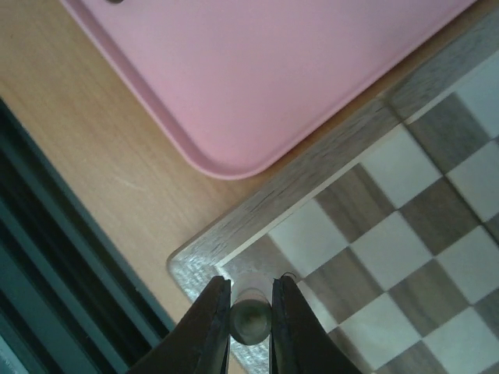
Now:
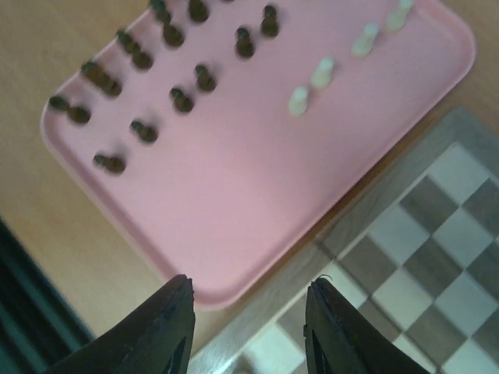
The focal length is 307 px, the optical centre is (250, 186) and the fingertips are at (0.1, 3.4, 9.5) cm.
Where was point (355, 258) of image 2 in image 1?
[430, 123]
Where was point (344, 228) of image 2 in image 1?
[421, 82]
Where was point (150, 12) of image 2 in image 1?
out of view
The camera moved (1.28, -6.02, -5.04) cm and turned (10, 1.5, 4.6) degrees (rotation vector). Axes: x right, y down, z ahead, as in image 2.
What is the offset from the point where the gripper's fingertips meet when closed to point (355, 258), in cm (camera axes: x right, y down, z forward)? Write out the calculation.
Match in image 1: (430, 123)
Lens distortion: small
Without the rotation = (430, 123) rotated by (-10, -1.5, -4.6) degrees = (412, 165)
Shift in y = 165 − 258 = -93 px
Pixels from centre = 165 − 186 = -21 px
Depth = (focal length × move down − pixels from centre × move ahead) / shift = (307 × (-6.02) − (-21) × (-5.04)) / (-93) = (-1848.14 − 105.84) / (-93) = -1953.98 / (-93) = 21.0 cm
Right of the camera = (x − centre x) × depth / focal length = (355 − 250) × 21.0 / 307 = 7.2 cm
Down from the camera = (y − centre y) × depth / focal length = (258 − 186) × 21.0 / 307 = 4.9 cm
From the fingertips = (right, down, depth) − fingertips = (7.2, 4.9, 21.0) − (0.1, 3.4, 9.5) = (7.1, 1.5, 11.5) cm
Would the fingertips close on that exact spot? no
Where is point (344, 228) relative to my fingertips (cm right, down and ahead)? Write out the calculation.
Match in image 1: (421, 82)
Lens distortion: small
Without the rotation = (421, 82) rotated by (-10, -1.5, -4.6) degrees = (397, 128)
Shift in y = 128 − 228 = -100 px
Pixels from centre = 128 − 186 = -58 px
Depth = (focal length × move down − pixels from centre × move ahead) / shift = (307 × (-6.02) − (-58) × (-5.04)) / (-100) = (-1848.14 − 292.32) / (-100) = -2140.46 / (-100) = 21.4 cm
Right of the camera = (x − centre x) × depth / focal length = (344 − 250) × 21.4 / 307 = 6.6 cm
Down from the camera = (y − centre y) × depth / focal length = (228 − 186) × 21.4 / 307 = 2.9 cm
From the fingertips = (right, down, depth) − fingertips = (6.6, 2.9, 21.4) − (0.1, 3.4, 9.5) = (6.5, -0.5, 11.9) cm
Would the fingertips close on that exact spot? no
